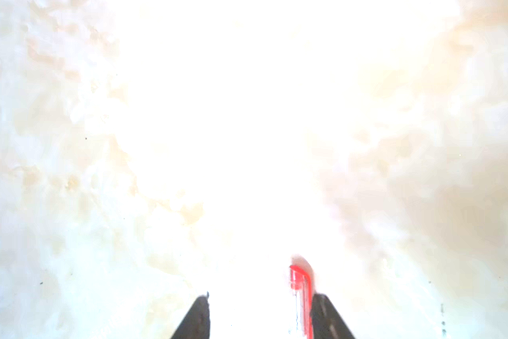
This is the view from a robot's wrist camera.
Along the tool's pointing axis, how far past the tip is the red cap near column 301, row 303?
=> 47 millimeters
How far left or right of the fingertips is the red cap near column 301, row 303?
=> 27 millimeters right
